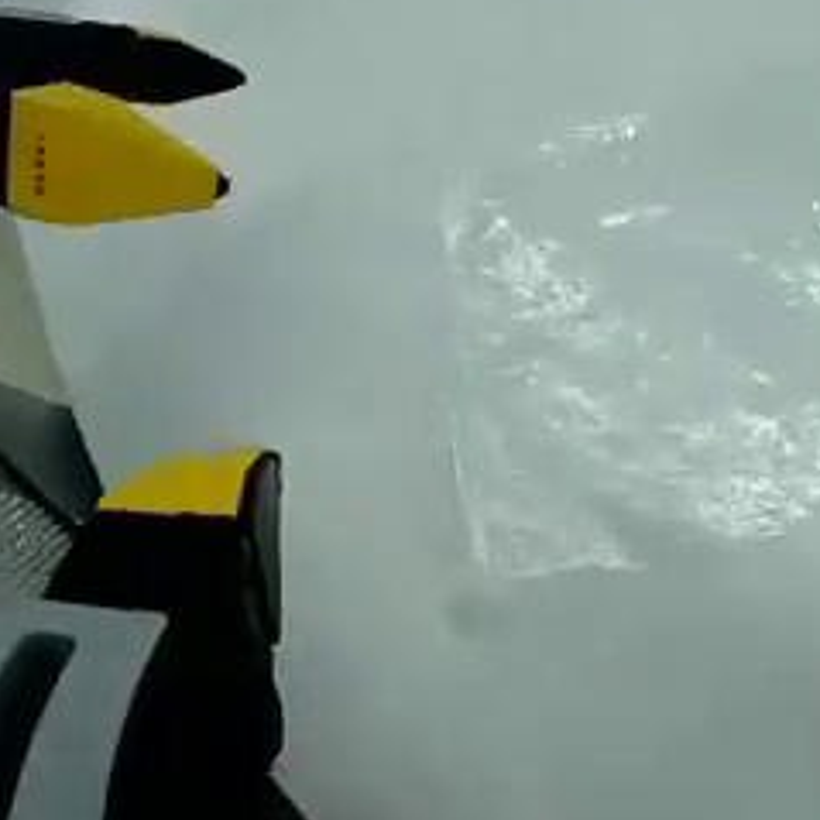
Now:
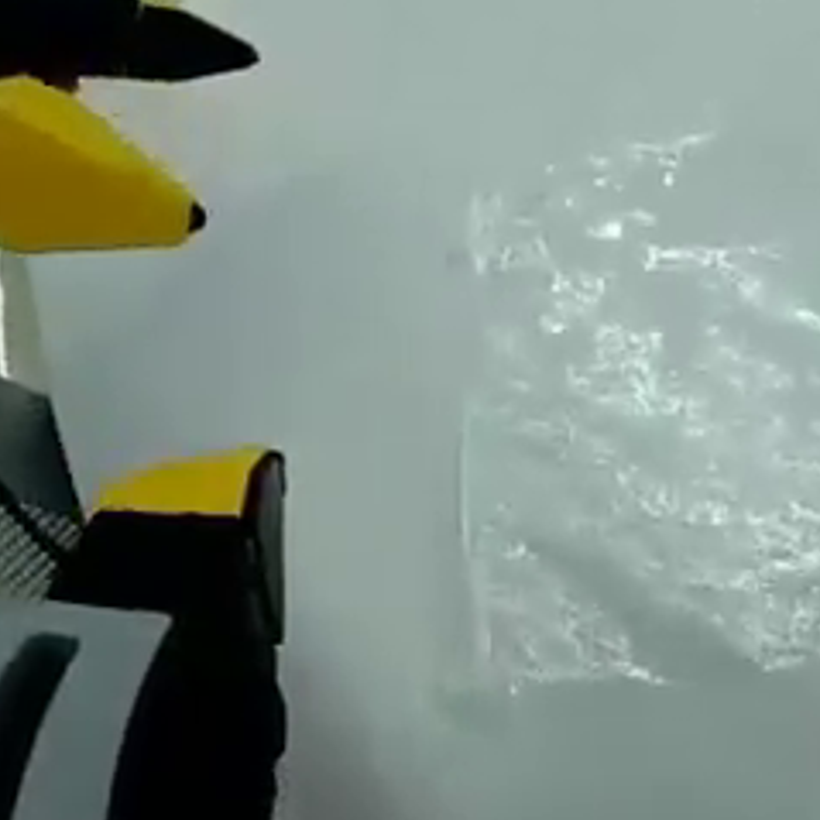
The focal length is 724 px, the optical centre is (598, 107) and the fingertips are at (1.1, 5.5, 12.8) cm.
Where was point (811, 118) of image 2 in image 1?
[747, 94]
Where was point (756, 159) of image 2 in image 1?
[700, 132]
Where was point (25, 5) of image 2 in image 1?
[38, 38]
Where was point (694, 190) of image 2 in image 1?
[646, 165]
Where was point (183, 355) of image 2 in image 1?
[190, 348]
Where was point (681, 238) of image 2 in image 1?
[633, 205]
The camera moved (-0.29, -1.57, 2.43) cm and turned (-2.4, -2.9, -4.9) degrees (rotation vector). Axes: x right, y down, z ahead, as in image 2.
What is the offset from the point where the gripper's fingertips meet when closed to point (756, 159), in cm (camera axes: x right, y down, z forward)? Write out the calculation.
Same point in image 1: (700, 132)
Lens distortion: small
Without the rotation = (700, 132) rotated by (2.4, 2.9, 4.9) degrees = (736, 112)
Shift in y = 112 - 159 = -47 px
Pixels from centre = 112 - 107 = 5 px
Depth = (focal length * move down - pixels from centre * move ahead) / shift = (724 * (-1.57) - 5 * 2.43) / (-47) = (-1136.68 - 12.15) / (-47) = -1148.83 / (-47) = 24.4 cm
Right of the camera = (x - centre x) * depth / focal length = (756 - 598) * 24.4 / 724 = 5.3 cm
Down from the camera = (y - centre y) * depth / focal length = (159 - 107) * 24.4 / 724 = 1.8 cm
From the fingertips = (right, down, depth) - fingertips = (5.3, 1.8, 24.4) - (1.1, 5.5, 12.8) = (4.2, -3.7, 11.6) cm
Is that point where the fingertips would close? no
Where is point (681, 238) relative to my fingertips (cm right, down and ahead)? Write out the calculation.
Same point in image 1: (633, 205)
Lens distortion: small
Without the rotation = (633, 205) rotated by (2.4, 2.9, 4.9) degrees = (662, 179)
Shift in y = 179 - 238 = -59 px
Pixels from centre = 179 - 107 = 72 px
Depth = (focal length * move down - pixels from centre * move ahead) / shift = (724 * (-1.57) - 72 * 2.43) / (-59) = (-1136.68 - 174.96) / (-59) = -1311.64 / (-59) = 22.2 cm
Right of the camera = (x - centre x) * depth / focal length = (681 - 598) * 22.2 / 724 = 2.5 cm
Down from the camera = (y - centre y) * depth / focal length = (238 - 107) * 22.2 / 724 = 4.0 cm
From the fingertips = (right, down, depth) - fingertips = (2.5, 4.0, 22.2) - (1.1, 5.5, 12.8) = (1.4, -1.5, 9.4) cm
Is that point where the fingertips would close? no
